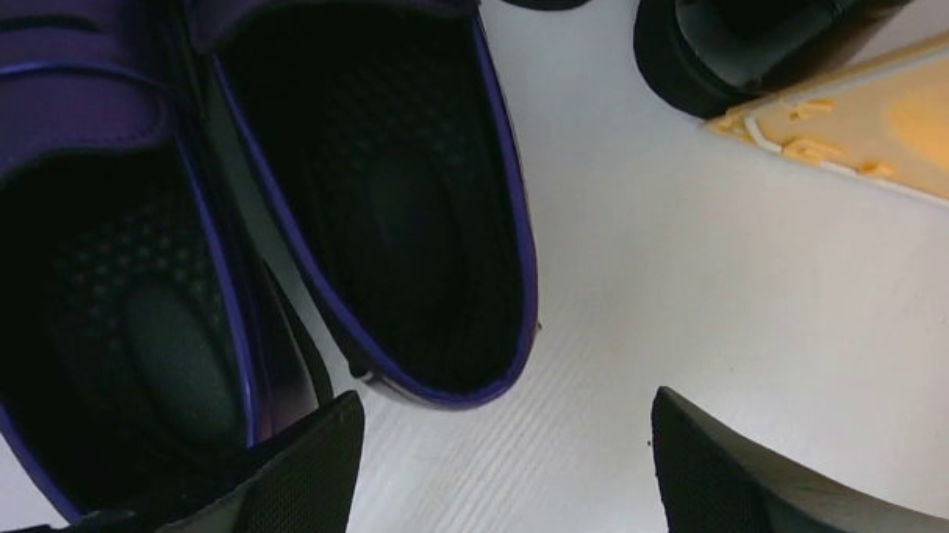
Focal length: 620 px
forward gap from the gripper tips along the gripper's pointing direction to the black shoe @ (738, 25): 13.6 cm
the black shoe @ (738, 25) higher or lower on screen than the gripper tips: Higher
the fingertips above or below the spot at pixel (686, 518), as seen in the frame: Above
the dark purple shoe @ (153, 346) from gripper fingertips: 14.1 cm
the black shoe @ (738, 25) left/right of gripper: Right
